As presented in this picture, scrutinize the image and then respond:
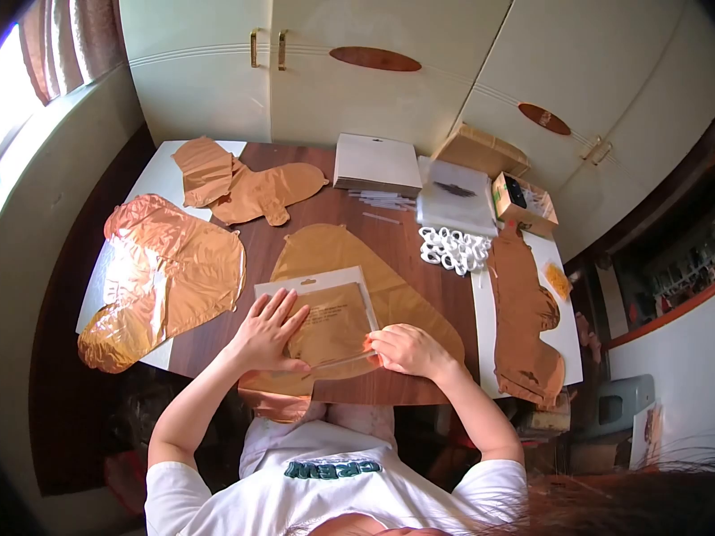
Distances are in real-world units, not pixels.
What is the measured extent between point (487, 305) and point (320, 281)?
0.347 m

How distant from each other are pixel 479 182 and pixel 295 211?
487 millimetres

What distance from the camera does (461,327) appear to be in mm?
497

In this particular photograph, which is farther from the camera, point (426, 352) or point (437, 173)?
point (437, 173)

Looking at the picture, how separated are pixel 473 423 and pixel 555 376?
294mm

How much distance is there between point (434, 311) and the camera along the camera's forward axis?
49.8cm

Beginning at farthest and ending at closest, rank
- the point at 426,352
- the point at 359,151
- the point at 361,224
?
1. the point at 359,151
2. the point at 361,224
3. the point at 426,352

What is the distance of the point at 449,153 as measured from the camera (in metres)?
0.648

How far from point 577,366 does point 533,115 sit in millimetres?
652

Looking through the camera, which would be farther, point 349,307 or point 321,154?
point 321,154

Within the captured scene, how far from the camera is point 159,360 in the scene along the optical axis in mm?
362

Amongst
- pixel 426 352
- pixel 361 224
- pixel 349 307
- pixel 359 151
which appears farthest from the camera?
pixel 359 151

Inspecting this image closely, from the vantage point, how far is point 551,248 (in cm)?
65.5

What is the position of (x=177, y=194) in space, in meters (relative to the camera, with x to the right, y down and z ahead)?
(-0.426, -0.168, 0.528)

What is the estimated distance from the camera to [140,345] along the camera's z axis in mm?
366

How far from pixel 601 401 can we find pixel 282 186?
2185mm

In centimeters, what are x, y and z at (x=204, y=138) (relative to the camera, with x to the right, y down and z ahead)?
(-43.4, -35.9, 62.0)

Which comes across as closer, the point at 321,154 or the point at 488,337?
the point at 488,337

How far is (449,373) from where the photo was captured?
1.249ft

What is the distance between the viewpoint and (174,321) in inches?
15.76

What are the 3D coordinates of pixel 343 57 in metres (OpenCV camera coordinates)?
(-0.033, -0.428, 0.438)

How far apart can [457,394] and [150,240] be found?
649mm

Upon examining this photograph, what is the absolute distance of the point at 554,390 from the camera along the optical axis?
1.503 ft
